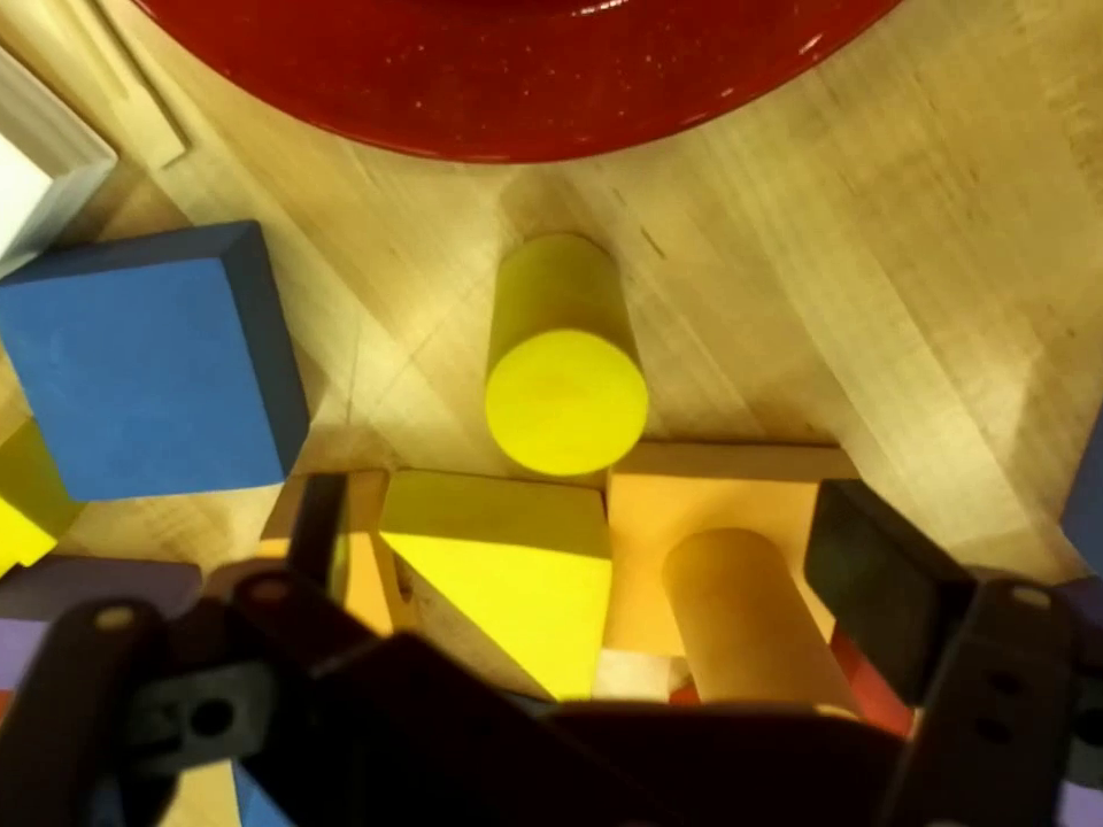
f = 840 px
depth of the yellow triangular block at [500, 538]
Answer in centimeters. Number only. 26.5
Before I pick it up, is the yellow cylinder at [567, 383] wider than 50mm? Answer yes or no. No.
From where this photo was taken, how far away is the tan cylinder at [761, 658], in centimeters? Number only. 22.2
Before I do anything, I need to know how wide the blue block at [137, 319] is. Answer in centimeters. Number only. 8.1
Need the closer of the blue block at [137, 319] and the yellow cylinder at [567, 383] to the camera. yellow cylinder
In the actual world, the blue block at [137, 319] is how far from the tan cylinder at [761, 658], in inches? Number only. 7.7
